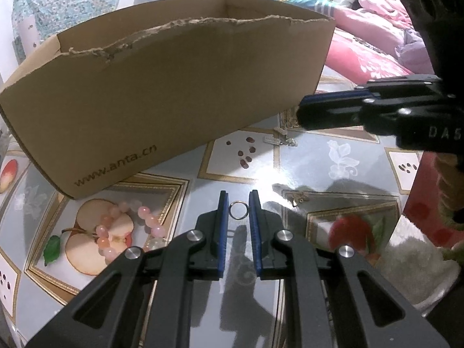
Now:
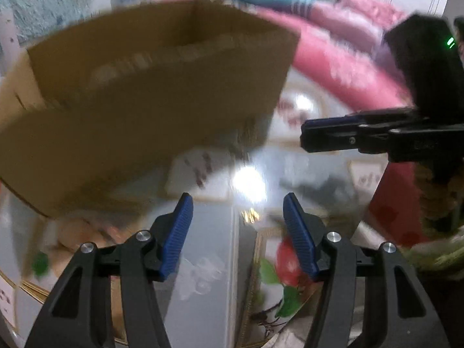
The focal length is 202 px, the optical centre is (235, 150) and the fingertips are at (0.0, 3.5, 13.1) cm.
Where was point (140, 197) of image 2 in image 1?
[177, 177]
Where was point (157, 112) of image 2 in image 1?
[202, 77]
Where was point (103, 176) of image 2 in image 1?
[138, 152]
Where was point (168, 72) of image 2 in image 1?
[217, 31]
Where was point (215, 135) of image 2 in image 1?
[257, 118]
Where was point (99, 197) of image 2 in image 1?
[131, 176]
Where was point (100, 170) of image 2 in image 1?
[135, 142]
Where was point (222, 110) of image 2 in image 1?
[266, 89]
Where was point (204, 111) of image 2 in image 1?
[248, 85]
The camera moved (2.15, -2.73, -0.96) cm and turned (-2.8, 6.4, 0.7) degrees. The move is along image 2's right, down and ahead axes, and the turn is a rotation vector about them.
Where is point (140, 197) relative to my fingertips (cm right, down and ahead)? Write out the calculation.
In image 1: (177, 177)
Lens distortion: too large to triangulate
Depth ≈ 16.9 cm
Right of the camera ≈ -8.8 cm
Down from the camera ≈ 4.4 cm
Offset = (right, down, depth) - fingertips = (-8.8, 4.4, 16.9) - (0.0, 3.5, 13.1) = (-8.8, 0.9, 3.8) cm
Between the fingers? no
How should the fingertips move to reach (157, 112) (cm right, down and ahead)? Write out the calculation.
In image 1: (202, 77)
Lens distortion: small
Corrected for the turn = (202, 77) rotated by (2.8, -6.4, -0.7) degrees = (176, 64)
Shift in y = 64 - 112 = -48 px
Pixels from centre = 64 - 150 = -86 px
Depth = (focal length · move down - pixels from centre · move ahead) / shift = (202 · (-2.73) - (-86) · (-0.96)) / (-48) = (-551.46 - 82.56) / (-48) = -634.02 / (-48) = 13.2 cm
Right of the camera ≈ -5.5 cm
Down from the camera ≈ -2.7 cm
Offset = (right, down, depth) - fingertips = (-5.5, -2.7, 13.2) - (0.0, 3.5, 13.1) = (-5.5, -6.2, 0.1) cm
Between the fingers? no
